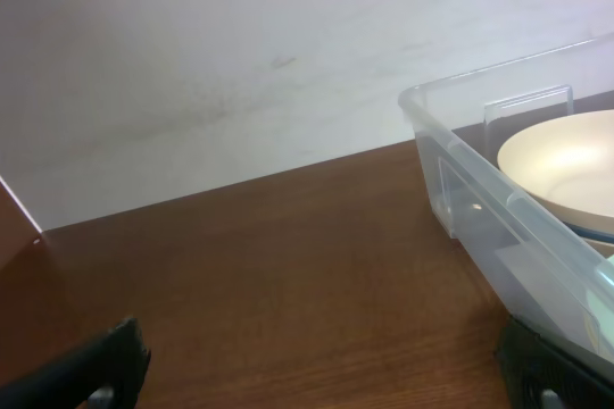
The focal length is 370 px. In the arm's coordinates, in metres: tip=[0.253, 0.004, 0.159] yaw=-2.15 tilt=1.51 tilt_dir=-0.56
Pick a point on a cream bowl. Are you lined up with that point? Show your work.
Cream bowl: at (597, 165)
Going straight down, the gripper lands: below the picture
Gap right in the picture ≈ 0.248 m
Gap up in the picture ≈ 0.272 m
Picture right, in the arm's axes = (cos(yaw), sin(yaw)) = (cos(-2.15), sin(-2.15)) = (-0.547, -0.837)
Picture up, in the arm's axes = (-sin(yaw), cos(yaw)) = (0.837, -0.547)
Move = gap right × picture right + gap up × picture up = 0.248 × (-0.547, -0.837) + 0.272 × (0.837, -0.547) = (0.092, -0.356) m
Goal = tip + move = (0.253, 0.004) + (0.092, -0.356) = (0.345, -0.352) m
Distance to move = √(0.092² + (-0.356)²) = 0.368 m
Lined up (within 0.02 m)? 0.368 ≥ 0.02, so no
